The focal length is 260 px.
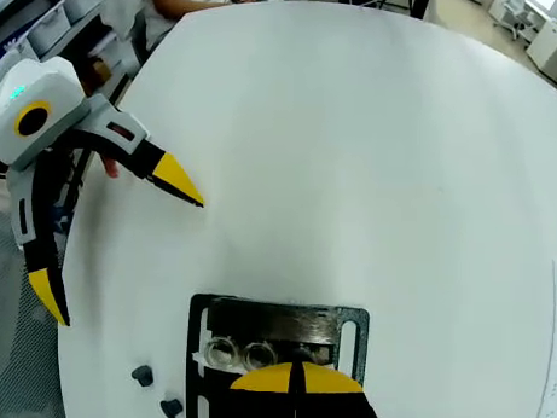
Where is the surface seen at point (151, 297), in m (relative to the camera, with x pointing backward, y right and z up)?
(-0.195, -0.113, -0.074)

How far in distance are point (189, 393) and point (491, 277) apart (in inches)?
11.49

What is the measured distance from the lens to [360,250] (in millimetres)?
196

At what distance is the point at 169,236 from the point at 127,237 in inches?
1.99

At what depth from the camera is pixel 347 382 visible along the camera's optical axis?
0.080 meters

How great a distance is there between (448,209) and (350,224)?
101mm

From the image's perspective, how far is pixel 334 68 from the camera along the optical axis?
0.281m

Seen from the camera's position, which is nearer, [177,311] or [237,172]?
[177,311]

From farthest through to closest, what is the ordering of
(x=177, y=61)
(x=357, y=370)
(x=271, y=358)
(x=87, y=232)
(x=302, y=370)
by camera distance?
(x=177, y=61) > (x=87, y=232) > (x=357, y=370) > (x=271, y=358) > (x=302, y=370)

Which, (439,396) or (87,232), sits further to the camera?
(87,232)

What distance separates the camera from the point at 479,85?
0.272m

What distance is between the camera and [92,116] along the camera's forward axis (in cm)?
15.3

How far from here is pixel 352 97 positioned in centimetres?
25.9

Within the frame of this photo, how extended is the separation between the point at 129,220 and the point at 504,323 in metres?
0.385

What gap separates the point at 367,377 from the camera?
0.518ft

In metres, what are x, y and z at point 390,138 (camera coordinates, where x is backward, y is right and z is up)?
(-0.235, 0.111, 0.075)

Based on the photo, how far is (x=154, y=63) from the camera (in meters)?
0.327

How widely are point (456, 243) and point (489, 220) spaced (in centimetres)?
5.8

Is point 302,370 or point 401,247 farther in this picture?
point 401,247

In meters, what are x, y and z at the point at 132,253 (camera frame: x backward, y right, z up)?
(-0.212, -0.139, -0.037)

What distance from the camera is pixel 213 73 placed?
0.294m

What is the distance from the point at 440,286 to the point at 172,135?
303 mm

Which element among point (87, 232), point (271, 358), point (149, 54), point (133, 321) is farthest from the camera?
point (149, 54)
